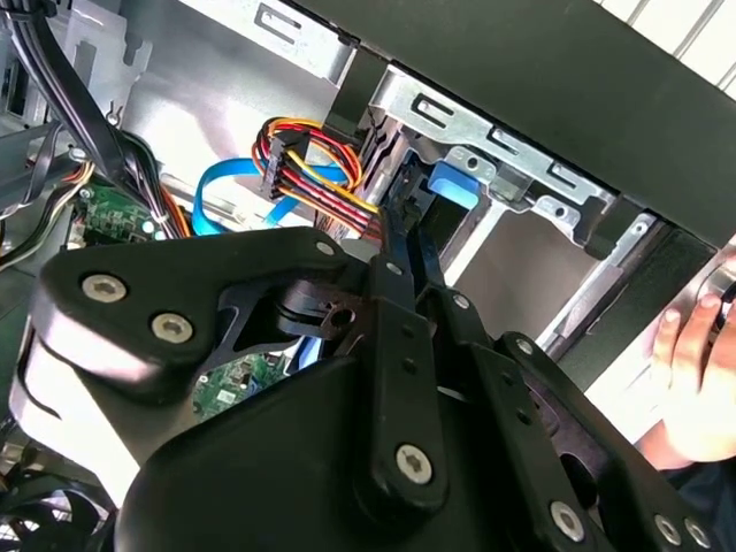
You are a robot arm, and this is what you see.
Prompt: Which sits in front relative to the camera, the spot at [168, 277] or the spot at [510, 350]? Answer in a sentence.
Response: The spot at [168, 277] is nearer the lens.

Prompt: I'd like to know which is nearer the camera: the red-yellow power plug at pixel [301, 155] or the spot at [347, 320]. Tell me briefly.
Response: The spot at [347, 320], it seems.

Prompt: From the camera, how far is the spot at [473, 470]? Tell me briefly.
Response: Somewhere near 8 cm.

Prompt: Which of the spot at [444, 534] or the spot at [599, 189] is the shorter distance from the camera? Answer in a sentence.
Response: The spot at [444, 534] is closer to the camera.

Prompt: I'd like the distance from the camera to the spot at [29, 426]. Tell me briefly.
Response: 8 cm or so.

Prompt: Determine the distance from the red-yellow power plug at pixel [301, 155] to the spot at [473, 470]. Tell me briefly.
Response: Roughly 11 cm.

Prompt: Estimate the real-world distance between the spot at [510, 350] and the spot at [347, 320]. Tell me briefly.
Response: About 4 cm apart.

